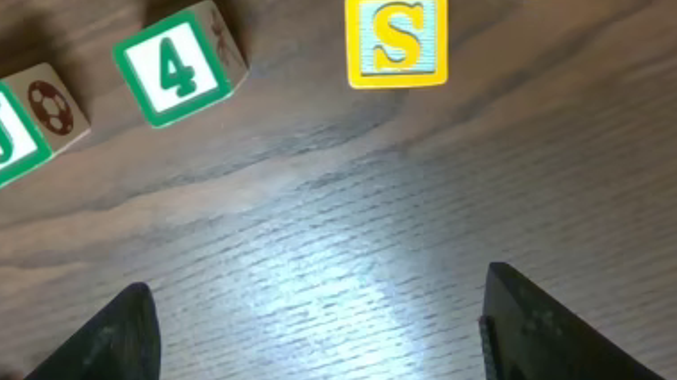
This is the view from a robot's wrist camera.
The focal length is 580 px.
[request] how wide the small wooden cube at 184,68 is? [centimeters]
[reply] I'd estimate 3.7 cm.
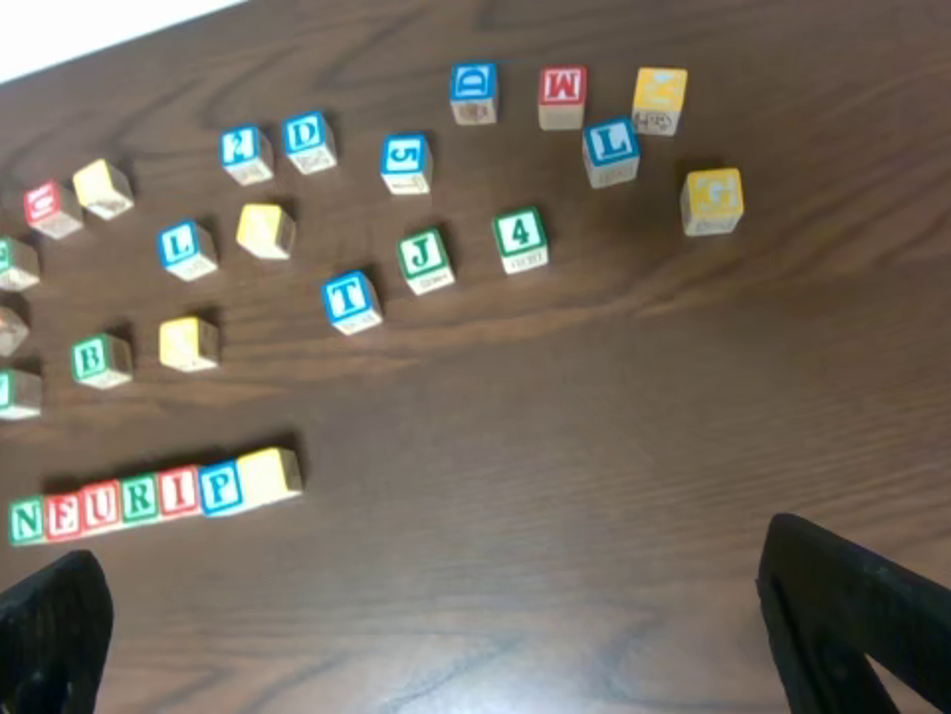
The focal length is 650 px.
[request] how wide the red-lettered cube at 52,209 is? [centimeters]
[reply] I'd estimate 3.9 cm.
